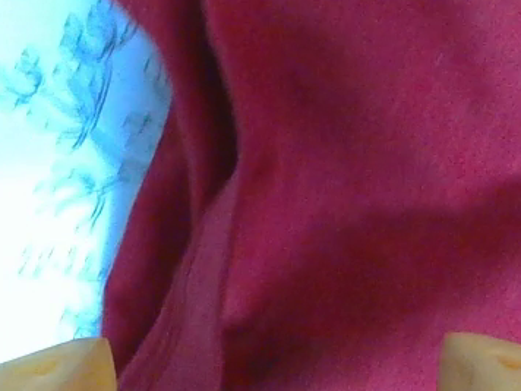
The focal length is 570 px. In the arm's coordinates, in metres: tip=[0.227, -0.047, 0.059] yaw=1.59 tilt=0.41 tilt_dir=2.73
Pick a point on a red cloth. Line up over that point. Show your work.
Red cloth: pixel (422, 92)
Going straight down, the gripper lands at: (240, 274)
Offset right in the image ≈ 0.047 m
Offset up in the image ≈ 0.044 m
Image right, in the arm's axes = (cos(yaw), sin(yaw)) = (cos(1.59), sin(1.59)) = (-0.019, 1.000)
Image up, in the arm's axes = (-sin(yaw), cos(yaw)) = (-1.000, -0.019)
Move = offset right × image right + offset up × image up = 0.047 × (-0.019, 1.000) + 0.044 × (-1.000, -0.019) = (-0.045, 0.046) m
Goal = tip + move = (0.227, -0.047) + (-0.045, 0.046) = (0.182, -0.001) m
Length of the move = √((-0.045)² + 0.046²) = 0.064 m
Lined up before the move (within 0.02 m)? 0.064 ≥ 0.02, so no
